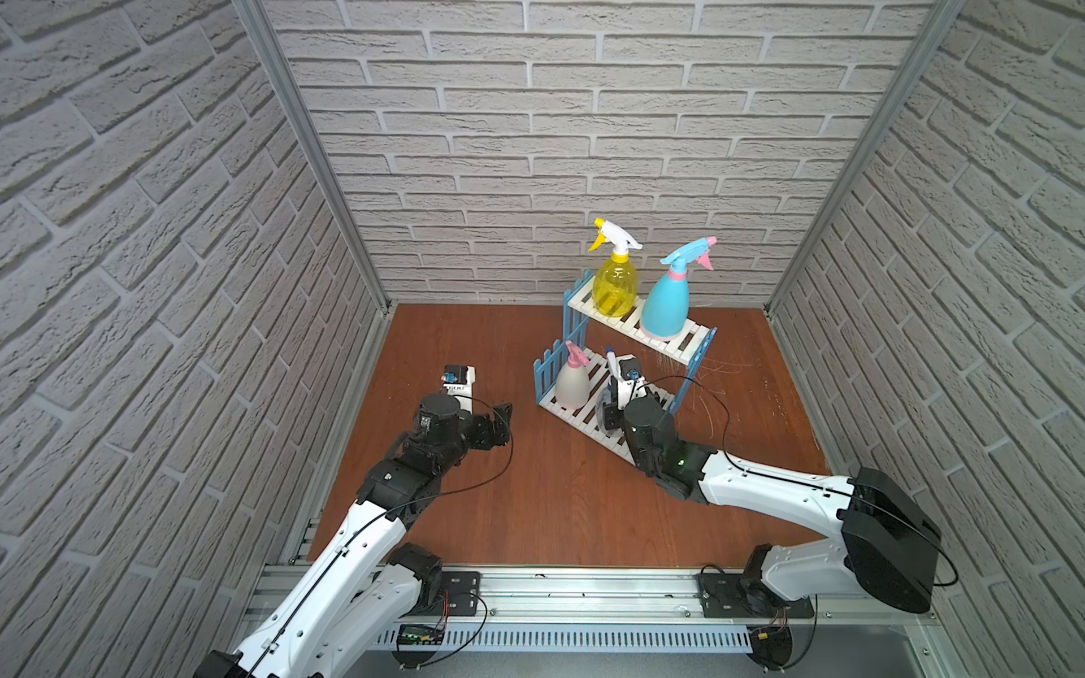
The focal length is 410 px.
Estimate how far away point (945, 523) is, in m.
0.711
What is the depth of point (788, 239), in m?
1.088
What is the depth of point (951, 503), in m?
0.700
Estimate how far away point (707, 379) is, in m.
1.069
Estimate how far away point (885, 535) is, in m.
0.427
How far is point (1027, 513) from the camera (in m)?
0.585
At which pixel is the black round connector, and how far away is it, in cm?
(771, 646), 71.1 cm
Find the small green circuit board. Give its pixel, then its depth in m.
(407, 634), 0.735 m
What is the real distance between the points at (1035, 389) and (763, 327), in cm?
63.0
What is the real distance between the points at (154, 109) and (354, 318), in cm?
62.5
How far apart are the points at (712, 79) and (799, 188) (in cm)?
35.9
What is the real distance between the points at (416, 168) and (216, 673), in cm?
90.8
